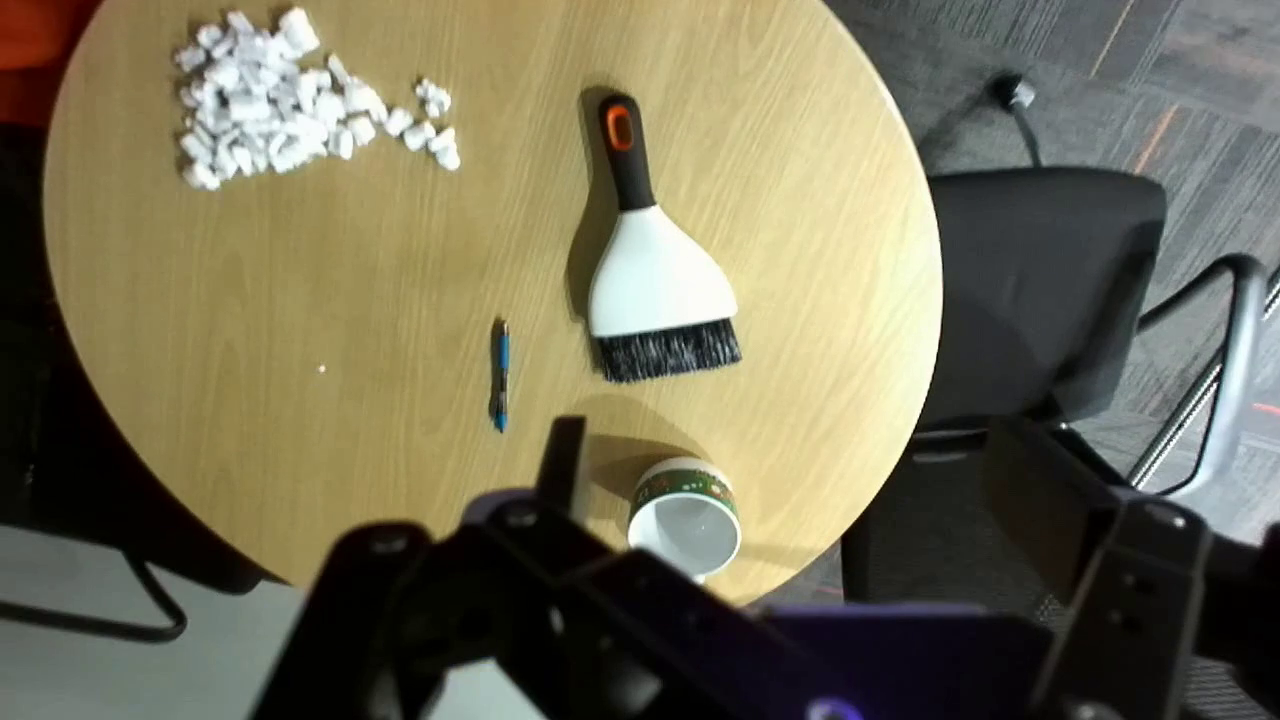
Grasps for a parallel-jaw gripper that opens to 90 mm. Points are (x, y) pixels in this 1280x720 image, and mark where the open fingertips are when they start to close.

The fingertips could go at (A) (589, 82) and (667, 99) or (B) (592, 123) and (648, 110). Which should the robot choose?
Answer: B

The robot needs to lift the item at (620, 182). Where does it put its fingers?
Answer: [[598, 157], [656, 147]]

